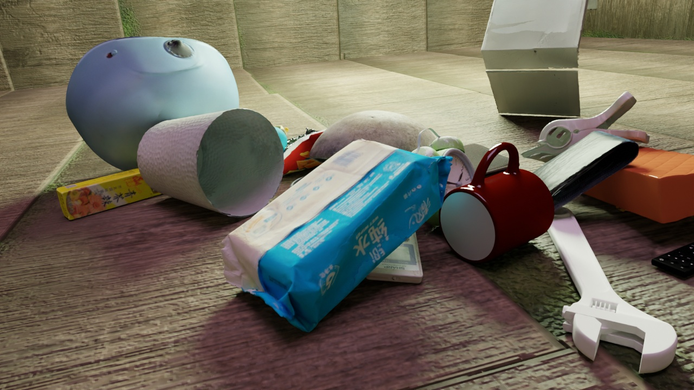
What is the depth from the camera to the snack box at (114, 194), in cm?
69.0
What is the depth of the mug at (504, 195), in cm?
47.6
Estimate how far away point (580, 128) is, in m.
0.62
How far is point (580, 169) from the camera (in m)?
0.54
